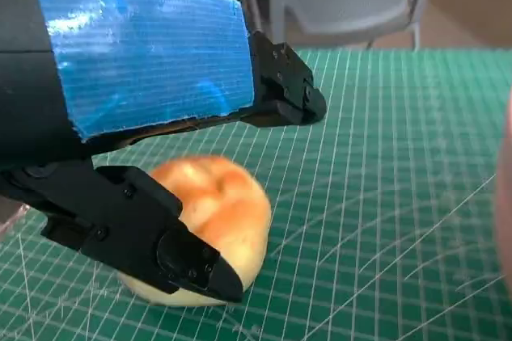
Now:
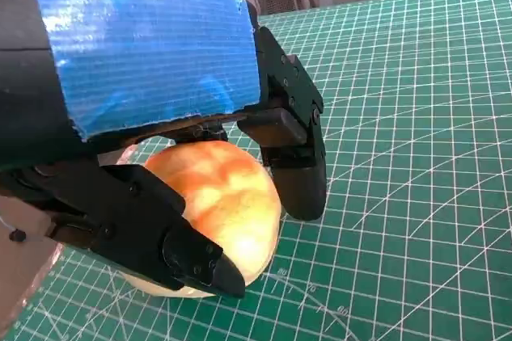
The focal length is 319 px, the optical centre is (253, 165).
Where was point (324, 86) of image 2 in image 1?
hidden
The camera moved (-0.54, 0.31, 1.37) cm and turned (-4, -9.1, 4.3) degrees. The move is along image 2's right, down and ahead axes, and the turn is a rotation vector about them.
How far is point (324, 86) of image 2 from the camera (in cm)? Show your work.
In image 1: hidden, so can't triangulate
Estimated depth ≈ 21.8 cm
